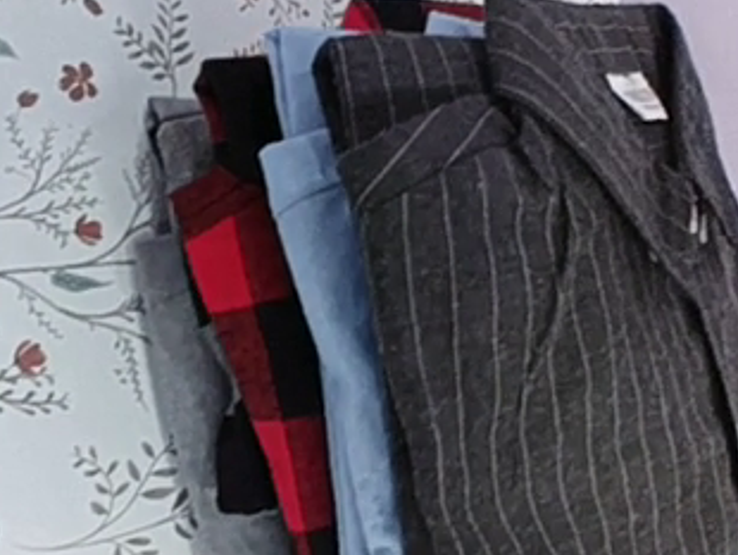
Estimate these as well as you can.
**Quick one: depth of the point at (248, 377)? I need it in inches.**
9.9 in

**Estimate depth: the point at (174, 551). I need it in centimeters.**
28.2 cm

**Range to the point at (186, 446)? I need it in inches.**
11.0 in

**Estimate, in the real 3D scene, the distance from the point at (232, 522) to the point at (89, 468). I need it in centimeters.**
5.4 cm

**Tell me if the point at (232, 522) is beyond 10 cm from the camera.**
yes

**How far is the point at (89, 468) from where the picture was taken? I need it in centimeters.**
26.6 cm

